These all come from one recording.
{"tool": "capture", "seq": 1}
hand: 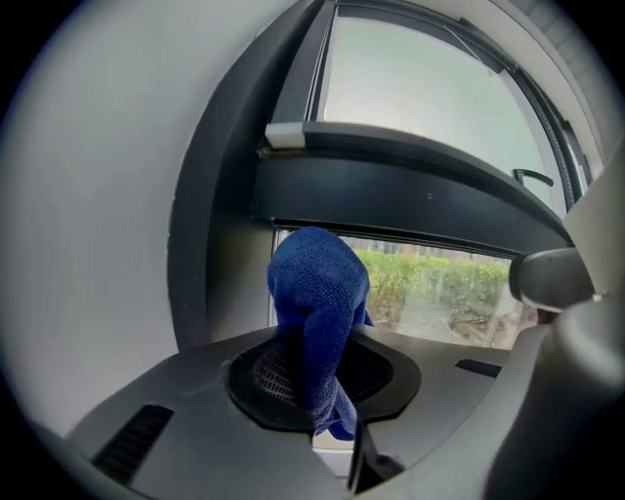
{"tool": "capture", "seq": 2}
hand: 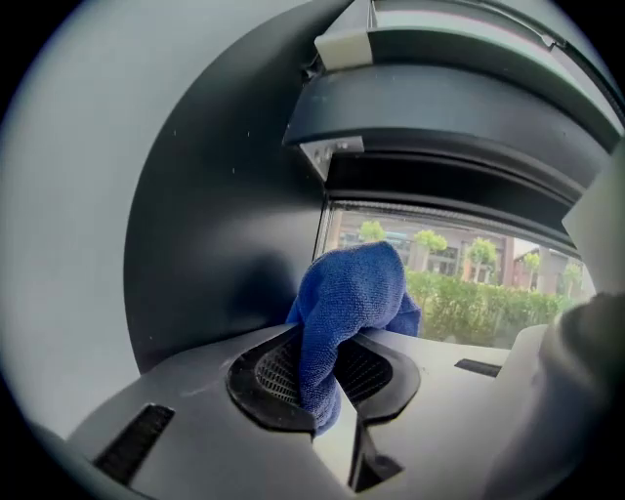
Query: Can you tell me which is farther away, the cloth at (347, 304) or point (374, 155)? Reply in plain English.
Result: It would be point (374, 155).
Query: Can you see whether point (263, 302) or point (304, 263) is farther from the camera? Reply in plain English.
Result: Point (304, 263), I'd say.
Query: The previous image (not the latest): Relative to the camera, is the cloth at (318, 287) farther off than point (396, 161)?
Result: no
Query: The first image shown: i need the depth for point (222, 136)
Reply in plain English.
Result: It's 8.5 cm away.
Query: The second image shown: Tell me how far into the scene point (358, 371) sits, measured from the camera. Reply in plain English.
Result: Depth: 6.6 cm.
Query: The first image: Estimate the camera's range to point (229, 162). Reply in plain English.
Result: It's 9.4 cm away.
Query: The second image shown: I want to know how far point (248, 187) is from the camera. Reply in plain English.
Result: I'd estimate 6.8 cm.
